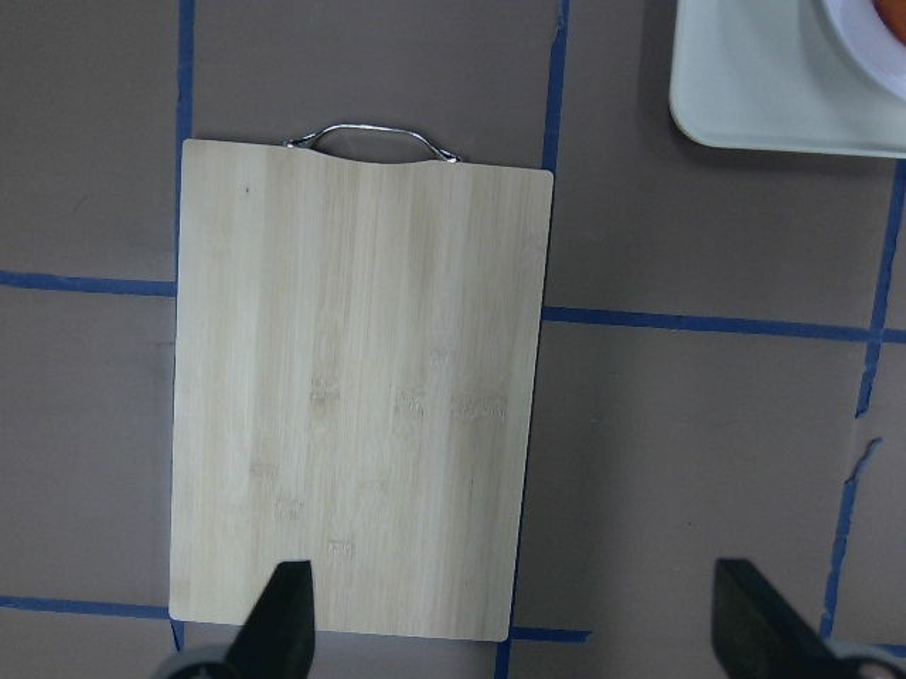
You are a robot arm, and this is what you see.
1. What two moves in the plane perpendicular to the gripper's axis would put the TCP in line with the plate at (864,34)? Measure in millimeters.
The gripper should go 251 mm right and 227 mm up.
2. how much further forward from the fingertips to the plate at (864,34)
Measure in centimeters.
29.5 cm.
